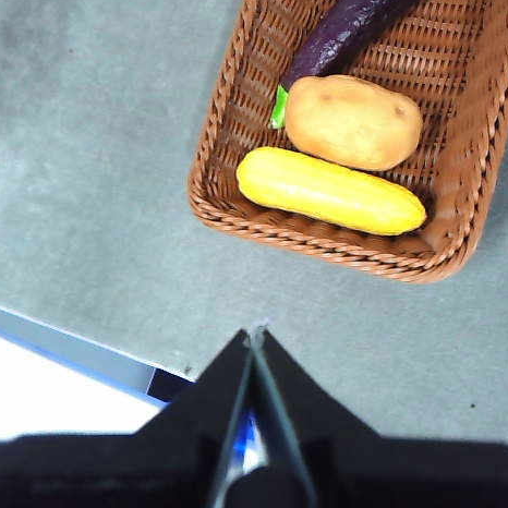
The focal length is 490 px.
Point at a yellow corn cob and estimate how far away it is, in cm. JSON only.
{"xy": [329, 192], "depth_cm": 32.4}
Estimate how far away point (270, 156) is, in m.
0.34
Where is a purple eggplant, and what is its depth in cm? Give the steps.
Pixel: (354, 29)
Endpoints: (321, 21), (353, 56)
Size in pixels = √((353 − 321)² + (56 − 21)²) = 47 px
True size ≈ 3.4 cm
Distance = focal length × true size ÷ size in pixels = 490 × 3.4 ÷ 47 = 35.4 cm
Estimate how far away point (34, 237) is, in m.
0.45
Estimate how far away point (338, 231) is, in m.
0.33
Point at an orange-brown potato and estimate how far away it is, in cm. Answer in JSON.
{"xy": [352, 122], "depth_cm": 30.9}
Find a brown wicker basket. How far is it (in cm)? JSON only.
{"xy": [468, 159], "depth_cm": 30.3}
